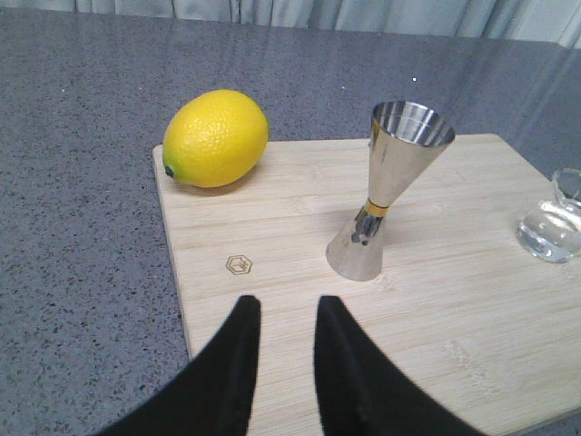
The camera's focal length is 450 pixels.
Which direction and how far sideways to align the fingertips with the jigger at pixel 387,204? Tell me briefly. Close to 6.2 cm to the right.
Going 30 cm along the direction the fingers point: short of the jigger at pixel 387,204 still? nope
